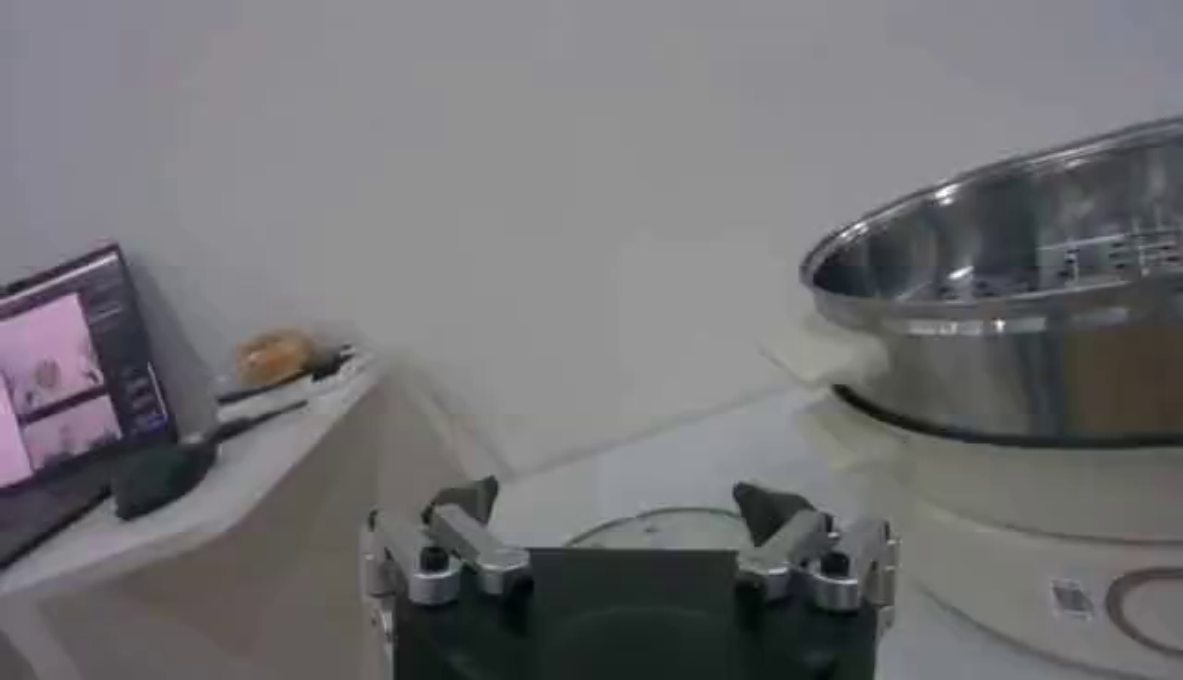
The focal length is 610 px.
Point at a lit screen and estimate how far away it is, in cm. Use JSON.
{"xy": [65, 381], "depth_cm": 74.5}
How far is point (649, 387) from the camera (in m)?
0.75
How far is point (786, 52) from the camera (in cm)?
63.4
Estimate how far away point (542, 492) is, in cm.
73.5
